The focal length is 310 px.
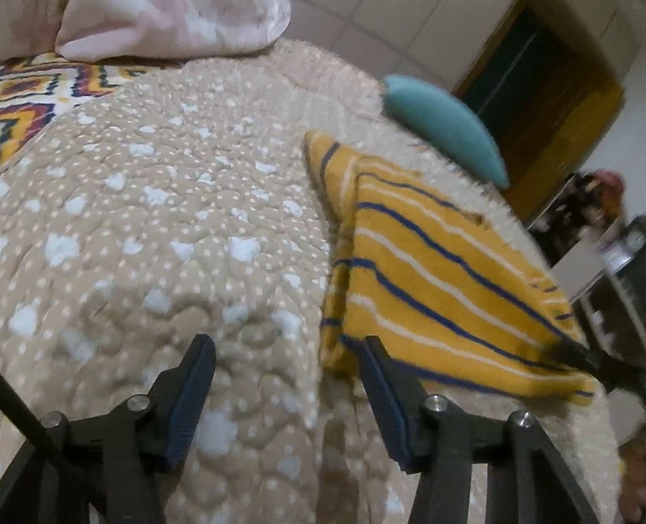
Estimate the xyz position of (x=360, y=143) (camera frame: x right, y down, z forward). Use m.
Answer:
(0.057, -0.169, 0.426)

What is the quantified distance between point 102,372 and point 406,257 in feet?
0.548

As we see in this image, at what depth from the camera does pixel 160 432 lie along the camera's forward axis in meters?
0.061

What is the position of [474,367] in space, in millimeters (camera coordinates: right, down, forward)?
(102, 69, 184)

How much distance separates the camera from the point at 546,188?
2.198m

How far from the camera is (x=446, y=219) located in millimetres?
213

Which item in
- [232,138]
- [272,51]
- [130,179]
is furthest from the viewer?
[272,51]

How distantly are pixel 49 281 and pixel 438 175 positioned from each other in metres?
0.574

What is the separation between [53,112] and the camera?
152 mm

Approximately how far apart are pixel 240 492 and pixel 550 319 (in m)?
0.271

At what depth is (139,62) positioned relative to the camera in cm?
28.5

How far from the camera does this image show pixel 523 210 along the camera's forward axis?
2406 mm

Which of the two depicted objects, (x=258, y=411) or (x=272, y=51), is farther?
(x=272, y=51)

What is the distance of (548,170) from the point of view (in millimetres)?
2209

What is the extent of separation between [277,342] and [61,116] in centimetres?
22.0

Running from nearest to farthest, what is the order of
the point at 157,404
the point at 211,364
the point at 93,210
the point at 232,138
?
the point at 157,404
the point at 211,364
the point at 93,210
the point at 232,138

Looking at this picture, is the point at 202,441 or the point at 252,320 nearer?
the point at 202,441

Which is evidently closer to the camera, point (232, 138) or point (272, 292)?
point (272, 292)

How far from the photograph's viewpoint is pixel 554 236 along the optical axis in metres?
1.931

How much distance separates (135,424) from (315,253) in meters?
0.149

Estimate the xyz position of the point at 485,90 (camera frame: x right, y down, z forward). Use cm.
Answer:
(172.6, -172.6, 256.4)

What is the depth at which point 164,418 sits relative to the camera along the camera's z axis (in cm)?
6.5

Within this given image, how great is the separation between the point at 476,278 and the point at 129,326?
8.49 inches
